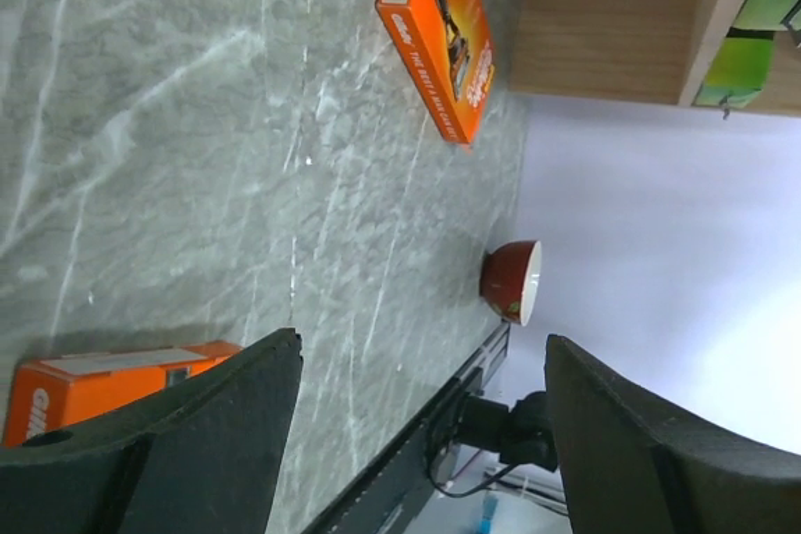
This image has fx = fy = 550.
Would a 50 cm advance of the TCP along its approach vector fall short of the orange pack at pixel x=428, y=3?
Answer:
No
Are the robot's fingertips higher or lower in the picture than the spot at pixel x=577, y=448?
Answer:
Higher
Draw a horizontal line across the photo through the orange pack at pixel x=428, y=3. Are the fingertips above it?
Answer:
No
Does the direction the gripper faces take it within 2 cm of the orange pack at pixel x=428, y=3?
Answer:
No
